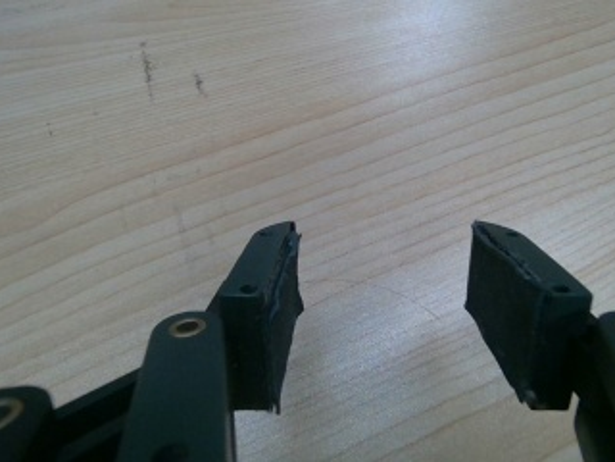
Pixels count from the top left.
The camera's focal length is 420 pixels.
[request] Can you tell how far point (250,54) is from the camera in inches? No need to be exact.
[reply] Point (250,54) sits about 8 inches away.
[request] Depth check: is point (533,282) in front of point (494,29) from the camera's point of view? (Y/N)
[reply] Y.
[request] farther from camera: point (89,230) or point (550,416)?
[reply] Point (89,230), it's more distant.
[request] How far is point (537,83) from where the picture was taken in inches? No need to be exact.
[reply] The camera is 7 inches from point (537,83).
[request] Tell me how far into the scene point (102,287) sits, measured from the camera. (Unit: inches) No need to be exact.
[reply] Point (102,287) sits about 6 inches away.
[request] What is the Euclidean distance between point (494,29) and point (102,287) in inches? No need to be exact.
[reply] That's roughly 8 inches.
